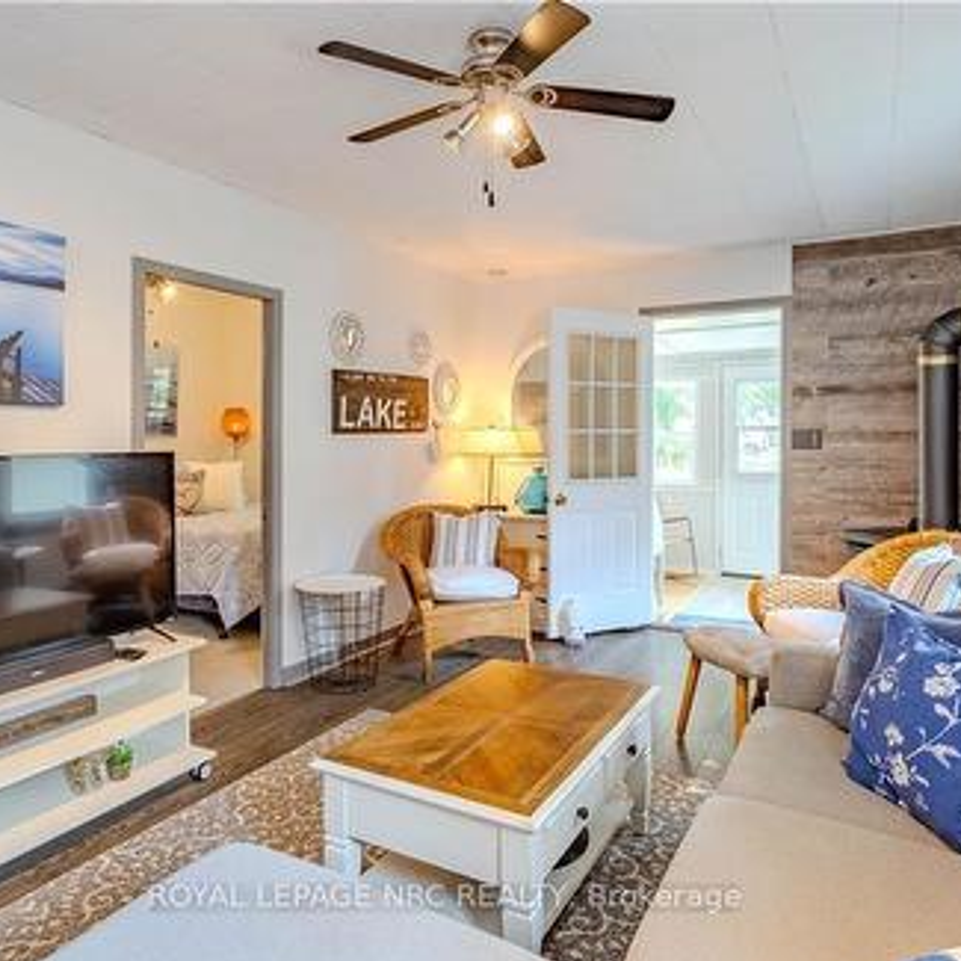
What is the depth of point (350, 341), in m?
4.512
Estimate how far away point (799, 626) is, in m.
3.234
